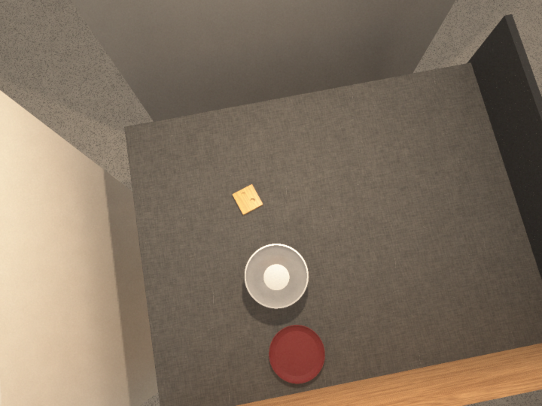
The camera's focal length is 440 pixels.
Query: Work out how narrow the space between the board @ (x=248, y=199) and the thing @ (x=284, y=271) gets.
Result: around 12.3 cm
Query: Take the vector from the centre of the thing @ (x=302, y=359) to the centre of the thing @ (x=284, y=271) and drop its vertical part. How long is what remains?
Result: around 20.3 cm
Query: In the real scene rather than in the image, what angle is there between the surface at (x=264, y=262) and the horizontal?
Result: around 43°
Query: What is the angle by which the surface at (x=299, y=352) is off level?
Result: around 0°
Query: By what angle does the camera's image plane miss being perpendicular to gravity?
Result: around 13°
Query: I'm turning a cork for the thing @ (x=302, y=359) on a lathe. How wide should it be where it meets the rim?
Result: around 14.2 cm
